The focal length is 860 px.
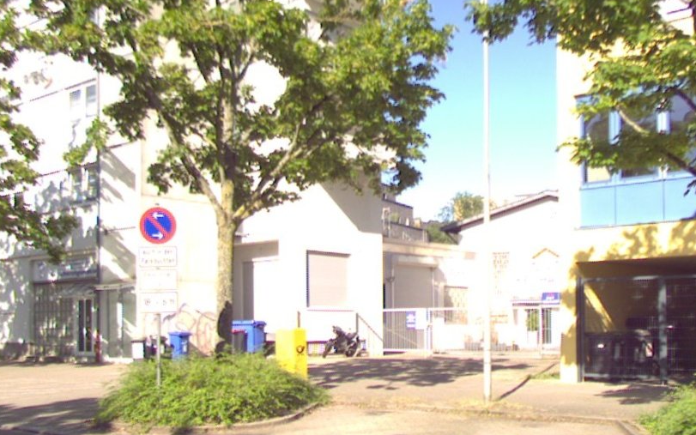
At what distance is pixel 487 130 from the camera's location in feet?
48.5

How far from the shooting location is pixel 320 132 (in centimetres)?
1802

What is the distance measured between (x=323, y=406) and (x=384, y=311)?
16508mm

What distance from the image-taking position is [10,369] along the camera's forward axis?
2918 centimetres

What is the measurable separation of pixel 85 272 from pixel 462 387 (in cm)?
1721

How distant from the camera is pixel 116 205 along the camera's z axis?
29.9m

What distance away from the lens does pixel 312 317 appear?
1223 inches

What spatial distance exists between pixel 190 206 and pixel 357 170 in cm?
1306

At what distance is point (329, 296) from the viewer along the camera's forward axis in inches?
1259

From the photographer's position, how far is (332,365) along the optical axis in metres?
26.4

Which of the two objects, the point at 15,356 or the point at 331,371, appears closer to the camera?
the point at 331,371

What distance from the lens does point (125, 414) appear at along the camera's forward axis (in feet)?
42.9

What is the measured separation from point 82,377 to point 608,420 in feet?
53.0

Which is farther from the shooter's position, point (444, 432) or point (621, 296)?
point (621, 296)

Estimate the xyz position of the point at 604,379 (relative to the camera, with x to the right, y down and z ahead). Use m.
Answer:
(5.32, 3.27, 17.50)

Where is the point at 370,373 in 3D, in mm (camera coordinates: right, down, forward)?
(595, 3998, 22244)

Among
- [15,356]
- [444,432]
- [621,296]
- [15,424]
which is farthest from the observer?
[15,356]

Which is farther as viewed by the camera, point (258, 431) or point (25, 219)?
point (25, 219)

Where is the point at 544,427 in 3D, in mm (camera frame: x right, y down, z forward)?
(2869, 2968, 12233)

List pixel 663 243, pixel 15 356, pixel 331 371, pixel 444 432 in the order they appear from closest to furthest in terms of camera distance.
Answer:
1. pixel 444 432
2. pixel 663 243
3. pixel 331 371
4. pixel 15 356

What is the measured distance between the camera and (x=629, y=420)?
12.1m

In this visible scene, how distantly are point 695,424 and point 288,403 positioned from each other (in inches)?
279

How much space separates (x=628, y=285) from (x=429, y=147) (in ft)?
23.6
